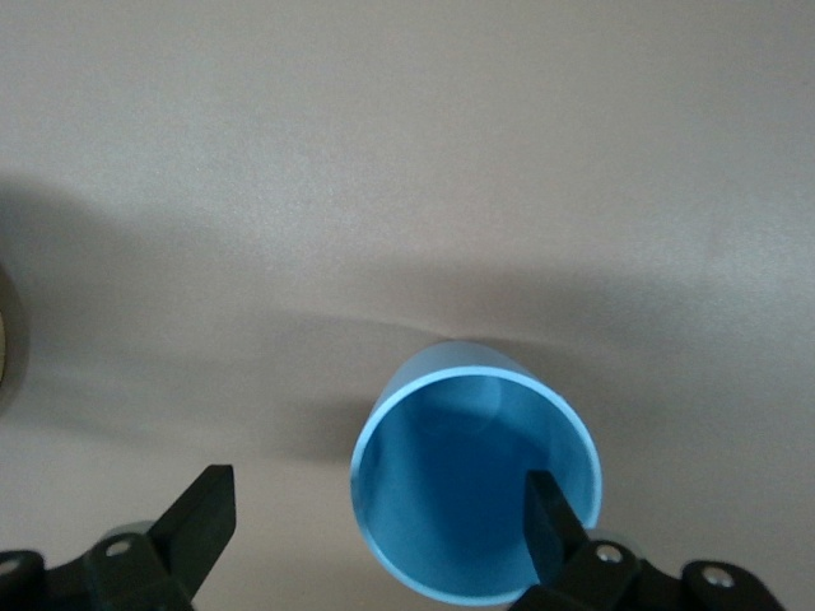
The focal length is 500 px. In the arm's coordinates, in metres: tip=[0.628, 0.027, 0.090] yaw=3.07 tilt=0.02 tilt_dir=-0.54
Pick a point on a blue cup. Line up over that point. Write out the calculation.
Blue cup: at (474, 489)
Going straight down, the gripper lands at: (381, 490)
Offset right in the picture ≈ 0.037 m
Offset up in the picture ≈ -0.020 m
Picture right, in the arm's axes = (cos(yaw), sin(yaw)) = (cos(3.07), sin(3.07)) = (-0.997, 0.072)
Picture up, in the arm's axes = (-sin(yaw), cos(yaw)) = (-0.072, -0.997)
Move = offset right · picture right + offset up · picture up = 0.037 · (-0.997, 0.072) + (-0.020) · (-0.072, -0.997) = (-0.035, 0.023) m
New position = tip + move = (0.628, 0.027) + (-0.035, 0.023) = (0.593, 0.050) m
Distance to move = √((-0.035)² + 0.023²) = 0.042 m
Lined up before the move (within 0.02 m)? 0.042 ≥ 0.02, so no
